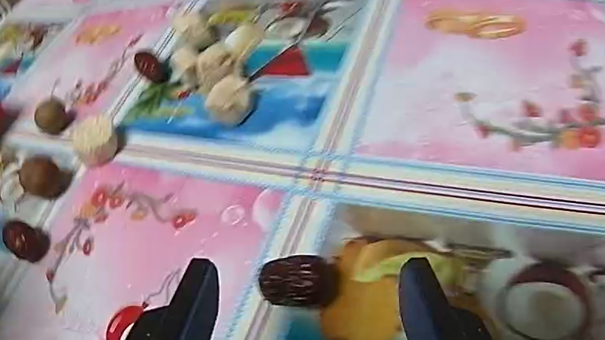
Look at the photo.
[request] Report the longest visible dimension of the red date seen at 298,280.
[reply] 1.1 in
[request] Edge to edge, how wide is the red date seen at 298,280?
[reply] 0.8 in
